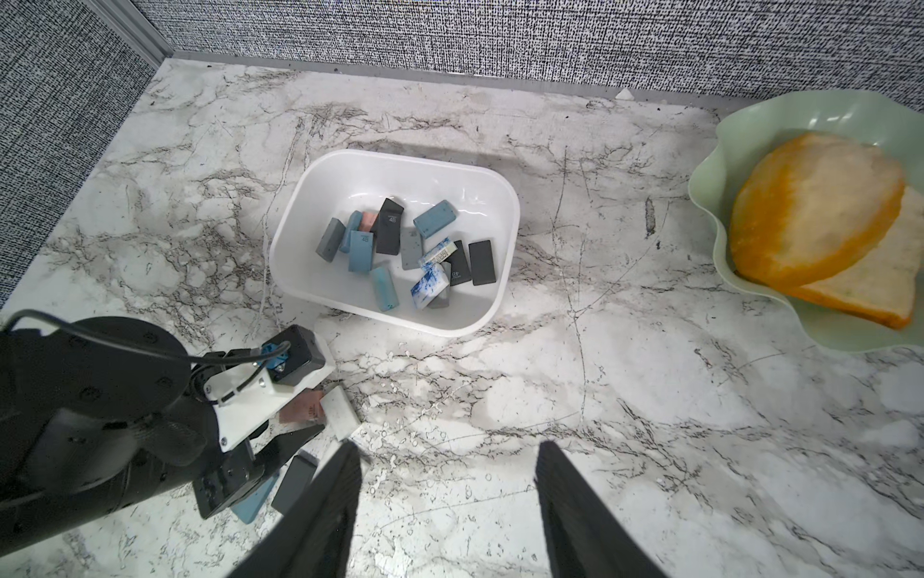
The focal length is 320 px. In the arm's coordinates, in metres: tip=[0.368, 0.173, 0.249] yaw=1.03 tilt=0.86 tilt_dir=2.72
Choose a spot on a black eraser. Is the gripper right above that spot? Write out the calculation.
Black eraser: pixel (479, 249)
Spot straight below the gripper: (486, 437)
Gap right in the picture ≈ 0.000 m
Gap up in the picture ≈ 0.179 m
Picture right, in the arm's axes = (cos(yaw), sin(yaw)) = (cos(1.03), sin(1.03)) = (0.515, 0.857)
Picture up, in the arm's axes = (-sin(yaw), cos(yaw)) = (-0.857, 0.515)
Move = gap right × picture right + gap up × picture up = 0.000 × (0.515, 0.857) + 0.179 × (-0.857, 0.515) = (-0.153, 0.092) m
Goal = tip + move = (0.368, 0.173) + (-0.153, 0.092) = (0.215, 0.265) m
Length of the move = √((-0.153)² + 0.092²) = 0.179 m
Lined up (within 0.02 m)? 0.179 ≥ 0.02, so no
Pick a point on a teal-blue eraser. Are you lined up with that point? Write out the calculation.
Teal-blue eraser: pixel (361, 239)
Spot straight below the gripper: (486, 437)
Gap right in the picture ≈ -0.135 m
Gap up in the picture ≈ 0.192 m
Picture right, in the arm's axes = (cos(yaw), sin(yaw)) = (cos(1.03), sin(1.03)) = (0.515, 0.857)
Picture up, in the arm's axes = (-sin(yaw), cos(yaw)) = (-0.857, 0.515)
Move = gap right × picture right + gap up × picture up = -0.135 × (0.515, 0.857) + 0.192 × (-0.857, 0.515) = (-0.234, -0.017) m
Goal = tip + move = (0.368, 0.173) + (-0.234, -0.017) = (0.134, 0.156) m
Length of the move = √((-0.234)² + (-0.017)²) = 0.235 m
Lined up (within 0.02 m)? 0.235 ≥ 0.02, so no
